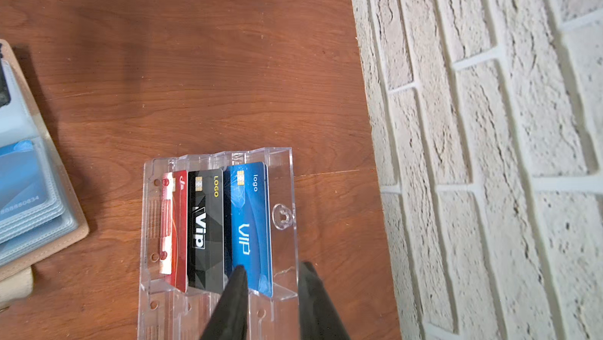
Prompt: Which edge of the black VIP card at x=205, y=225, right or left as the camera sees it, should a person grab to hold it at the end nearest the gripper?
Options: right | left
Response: right

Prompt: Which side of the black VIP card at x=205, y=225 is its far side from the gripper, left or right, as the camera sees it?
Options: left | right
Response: left

